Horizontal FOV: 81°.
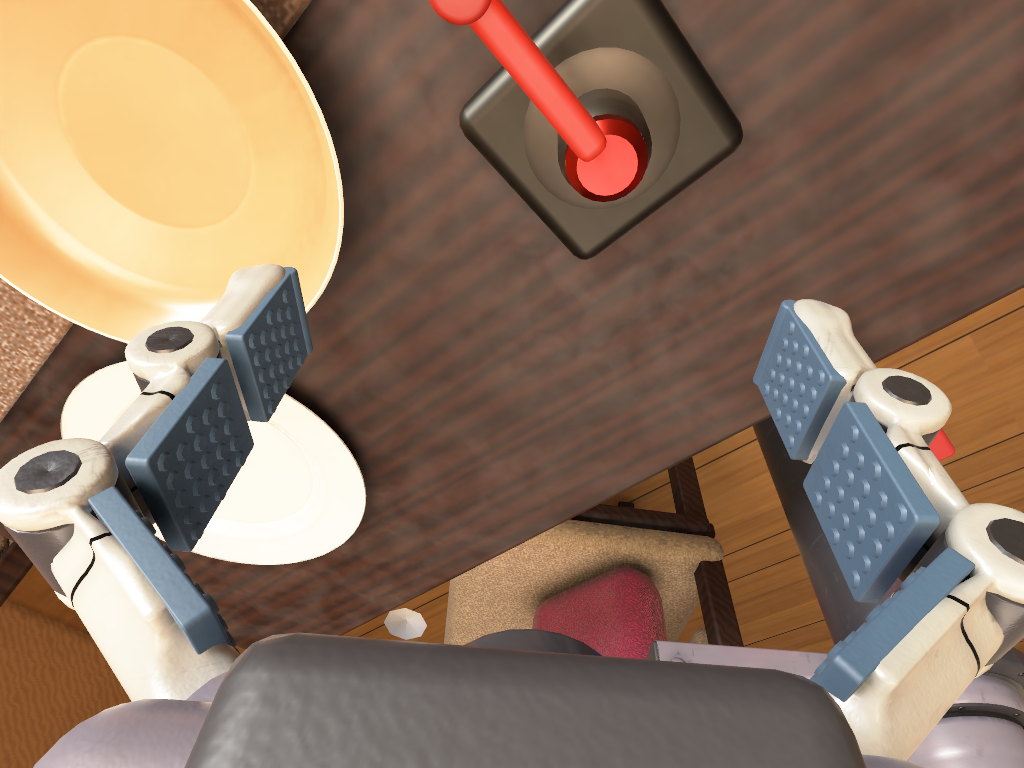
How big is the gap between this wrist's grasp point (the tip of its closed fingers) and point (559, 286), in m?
0.31

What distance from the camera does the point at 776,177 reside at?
38.5cm

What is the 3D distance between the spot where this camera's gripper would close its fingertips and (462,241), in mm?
302

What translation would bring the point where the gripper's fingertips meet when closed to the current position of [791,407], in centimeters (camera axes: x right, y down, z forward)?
(5.2, 1.9, -1.7)

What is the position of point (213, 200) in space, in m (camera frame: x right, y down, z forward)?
(-0.199, -0.122, 0.400)

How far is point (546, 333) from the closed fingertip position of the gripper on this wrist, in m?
0.33

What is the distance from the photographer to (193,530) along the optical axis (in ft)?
0.33

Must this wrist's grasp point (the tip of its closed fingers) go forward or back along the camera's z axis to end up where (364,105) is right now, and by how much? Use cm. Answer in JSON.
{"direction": "forward", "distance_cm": 23.3}

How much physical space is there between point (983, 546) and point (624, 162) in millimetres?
272

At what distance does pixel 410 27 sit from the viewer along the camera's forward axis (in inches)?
13.54

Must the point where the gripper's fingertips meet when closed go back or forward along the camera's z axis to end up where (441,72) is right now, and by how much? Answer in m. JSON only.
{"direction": "forward", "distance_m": 0.218}

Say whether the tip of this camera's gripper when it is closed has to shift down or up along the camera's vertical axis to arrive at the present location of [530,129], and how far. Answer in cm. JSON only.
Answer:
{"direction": "up", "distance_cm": 13.7}

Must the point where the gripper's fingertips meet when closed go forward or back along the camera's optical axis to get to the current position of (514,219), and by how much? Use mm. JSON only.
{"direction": "forward", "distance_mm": 274}

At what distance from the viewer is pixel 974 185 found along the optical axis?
1.252 feet

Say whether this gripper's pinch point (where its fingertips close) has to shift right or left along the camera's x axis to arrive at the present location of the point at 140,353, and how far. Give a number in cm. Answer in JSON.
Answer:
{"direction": "left", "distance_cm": 7.0}

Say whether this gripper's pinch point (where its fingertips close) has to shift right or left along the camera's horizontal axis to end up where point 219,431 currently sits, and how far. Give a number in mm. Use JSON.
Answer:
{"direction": "left", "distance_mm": 56}

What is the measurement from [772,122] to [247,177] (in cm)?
33.1

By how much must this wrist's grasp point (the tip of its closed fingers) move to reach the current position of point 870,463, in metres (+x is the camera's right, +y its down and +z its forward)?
(0.051, 0.027, -0.044)

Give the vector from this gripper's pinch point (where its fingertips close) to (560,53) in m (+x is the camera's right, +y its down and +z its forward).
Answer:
(0.022, -0.169, 0.194)

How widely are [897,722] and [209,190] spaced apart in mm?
441
